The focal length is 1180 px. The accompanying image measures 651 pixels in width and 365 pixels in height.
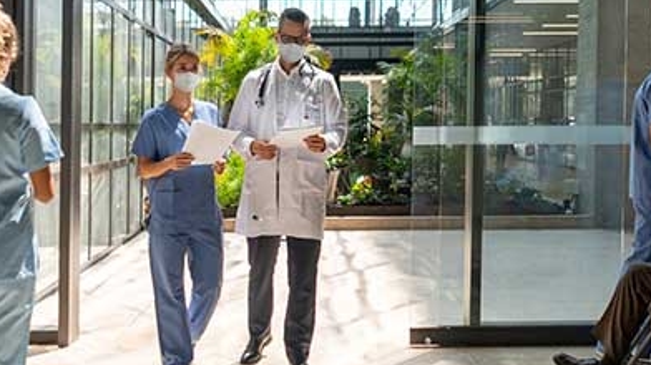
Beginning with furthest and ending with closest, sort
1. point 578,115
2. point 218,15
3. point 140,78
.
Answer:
point 218,15, point 140,78, point 578,115

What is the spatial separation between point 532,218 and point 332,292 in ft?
8.09

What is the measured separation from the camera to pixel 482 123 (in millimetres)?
6294

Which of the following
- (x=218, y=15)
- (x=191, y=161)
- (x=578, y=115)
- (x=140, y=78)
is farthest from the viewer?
(x=218, y=15)

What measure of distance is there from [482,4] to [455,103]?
55cm

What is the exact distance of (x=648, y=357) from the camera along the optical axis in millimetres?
5005

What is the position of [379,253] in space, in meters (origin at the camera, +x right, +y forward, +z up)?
(0.51, 11.17, -0.67)

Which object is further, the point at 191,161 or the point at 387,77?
the point at 387,77

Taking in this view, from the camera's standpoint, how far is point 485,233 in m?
6.36

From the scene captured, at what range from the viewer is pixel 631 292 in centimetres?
438

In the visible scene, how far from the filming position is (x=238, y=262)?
406 inches

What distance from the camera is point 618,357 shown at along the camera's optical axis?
4398 millimetres

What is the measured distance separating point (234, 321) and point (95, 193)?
9.72ft

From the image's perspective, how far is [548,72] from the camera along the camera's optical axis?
245 inches

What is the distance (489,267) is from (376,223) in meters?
7.70

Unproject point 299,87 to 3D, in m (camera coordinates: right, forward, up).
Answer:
(-0.12, 5.71, 0.46)

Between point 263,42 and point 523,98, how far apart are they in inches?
333

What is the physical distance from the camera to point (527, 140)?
6.27 metres

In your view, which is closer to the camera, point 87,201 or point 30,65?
point 30,65

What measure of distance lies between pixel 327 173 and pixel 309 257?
451 millimetres

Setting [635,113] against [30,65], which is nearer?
[635,113]

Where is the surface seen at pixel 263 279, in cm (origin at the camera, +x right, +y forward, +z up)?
(-30, 580, -48)

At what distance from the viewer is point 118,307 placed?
7.61 meters
